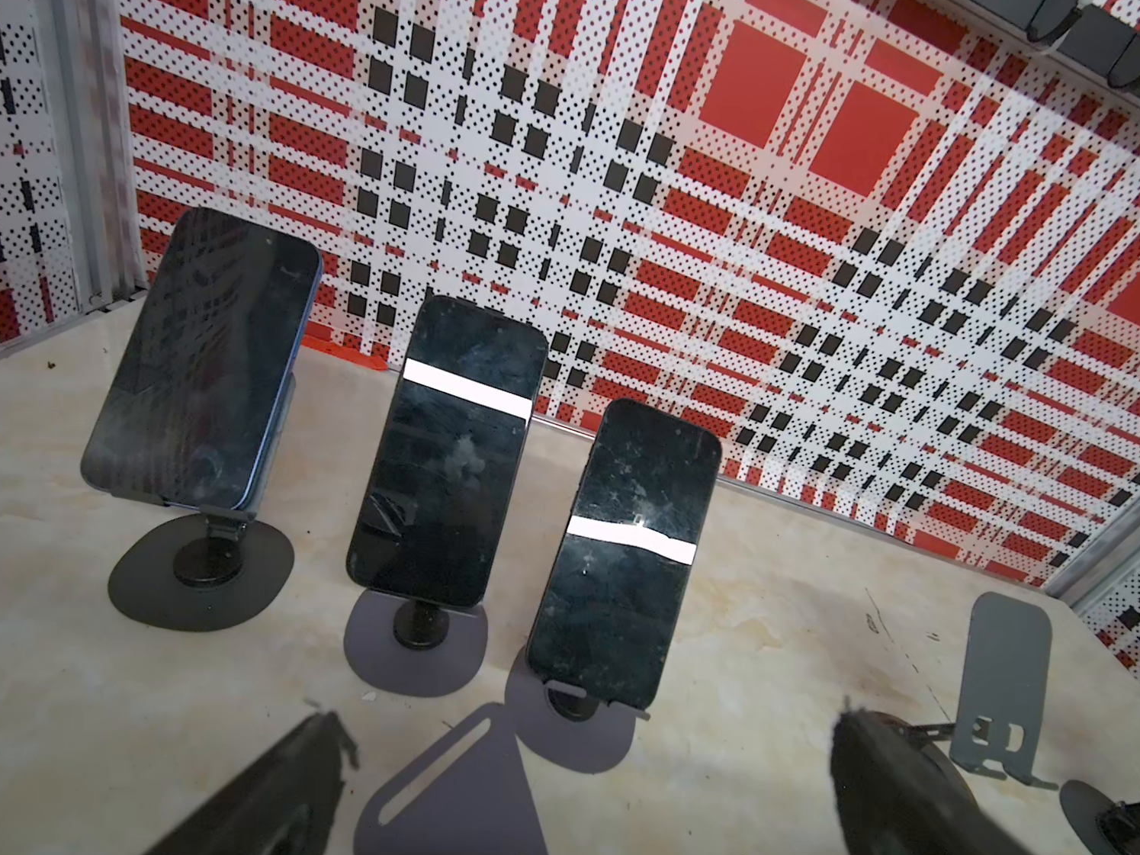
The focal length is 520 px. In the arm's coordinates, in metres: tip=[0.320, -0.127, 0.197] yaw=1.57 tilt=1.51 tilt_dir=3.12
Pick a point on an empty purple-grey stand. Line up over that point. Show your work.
Empty purple-grey stand: pixel (447, 807)
Where the gripper would land: below the picture
Error right in the picture ≈ -0.012 m
Error up in the picture ≈ 0.031 m
Picture right, in the arm's axes = (cos(yaw), sin(yaw)) = (cos(1.57), sin(1.57)) = (0.001, 1.000)
Picture up, in the arm's axes = (-sin(yaw), cos(yaw)) = (-1.000, 0.001)
Move = error right × picture right + error up × picture up = -0.012 × (0.001, 1.000) + 0.031 × (-1.000, 0.001) = (-0.031, -0.012) m
New position = tip + move = (0.320, -0.127) + (-0.031, -0.012) = (0.289, -0.139) m
Length of the move = √((-0.031)² + (-0.012)²) = 0.033 m
Already lined up (within 0.02 m)? 0.033 ≥ 0.02, so no
